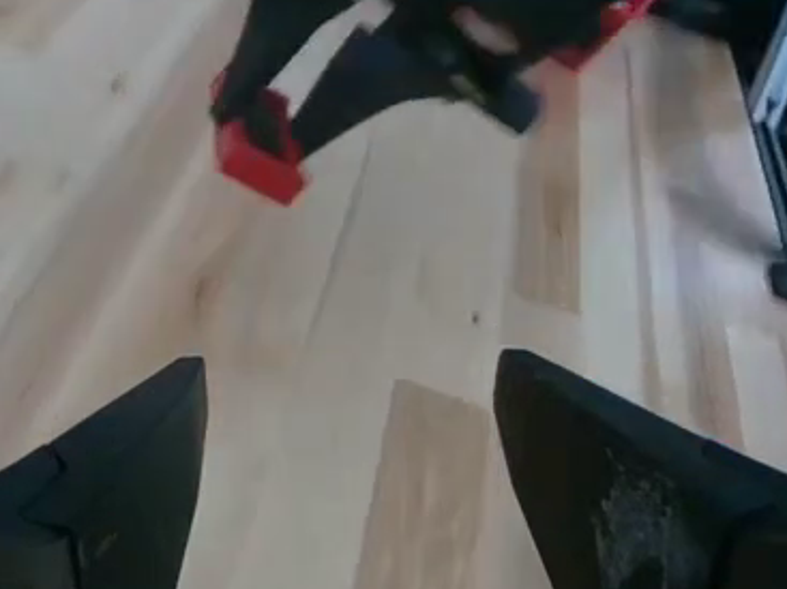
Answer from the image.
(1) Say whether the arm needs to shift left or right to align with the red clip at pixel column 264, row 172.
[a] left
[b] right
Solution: a
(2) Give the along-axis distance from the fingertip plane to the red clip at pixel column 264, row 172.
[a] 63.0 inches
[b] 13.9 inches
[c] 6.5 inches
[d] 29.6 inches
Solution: c
